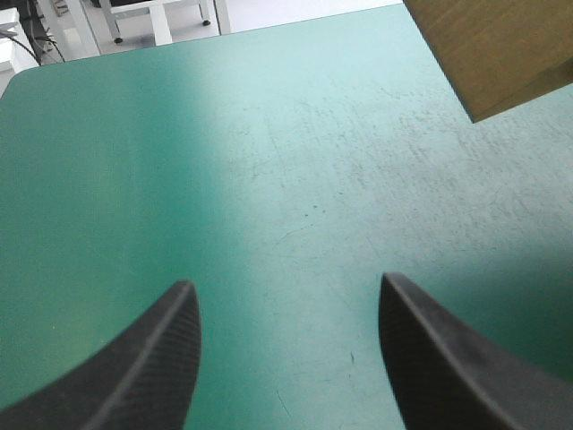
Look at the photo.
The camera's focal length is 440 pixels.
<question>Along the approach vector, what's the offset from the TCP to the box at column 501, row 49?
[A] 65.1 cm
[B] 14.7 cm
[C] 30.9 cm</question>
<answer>B</answer>
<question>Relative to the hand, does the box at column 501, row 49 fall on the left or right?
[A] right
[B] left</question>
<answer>A</answer>
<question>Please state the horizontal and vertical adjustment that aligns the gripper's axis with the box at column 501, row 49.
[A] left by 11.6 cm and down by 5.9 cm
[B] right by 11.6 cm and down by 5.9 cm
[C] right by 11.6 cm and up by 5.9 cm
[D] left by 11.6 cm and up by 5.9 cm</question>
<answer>C</answer>
